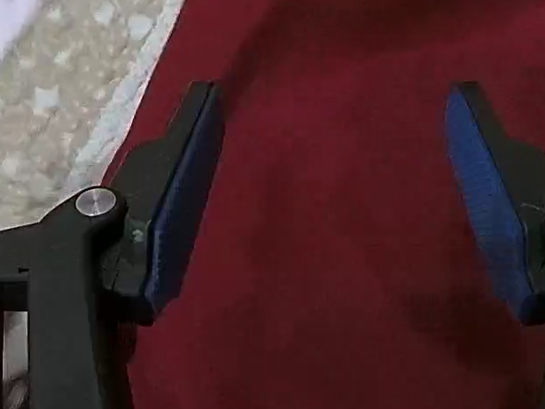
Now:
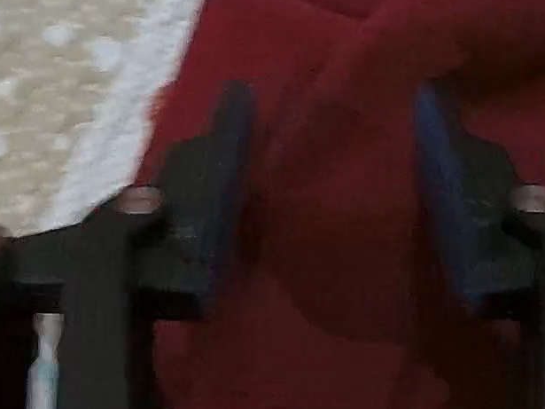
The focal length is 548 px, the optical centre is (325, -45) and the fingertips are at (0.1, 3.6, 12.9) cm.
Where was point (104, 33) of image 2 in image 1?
[139, 12]
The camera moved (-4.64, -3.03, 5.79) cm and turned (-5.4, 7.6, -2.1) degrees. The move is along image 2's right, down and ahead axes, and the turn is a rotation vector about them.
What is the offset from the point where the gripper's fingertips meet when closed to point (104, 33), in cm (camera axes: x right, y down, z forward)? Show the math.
In image 1: (139, 12)
Lens distortion: large, but it mostly cancels out here
Corrected for the turn = (139, 12) rotated by (5.4, -7.6, 2.1) degrees = (54, -47)
Shift in y = -47 - 33 = -80 px
Pixels from centre = -47 - (-45) = -2 px
Depth = (focal length · move down - pixels from centre · move ahead) / shift = (548 · (-3.03) - (-2) · 5.79) / (-80) = (-1660.44 - (-11.58)) / (-80) = -1648.86 / (-80) = 20.6 cm
Right of the camera ≈ -8.9 cm
Down from the camera ≈ 3.1 cm
From the fingertips = (right, down, depth) - fingertips = (-8.9, 3.1, 20.6) - (0.1, 3.6, 12.9) = (-9.0, -0.5, 7.7) cm
Between the fingers? no
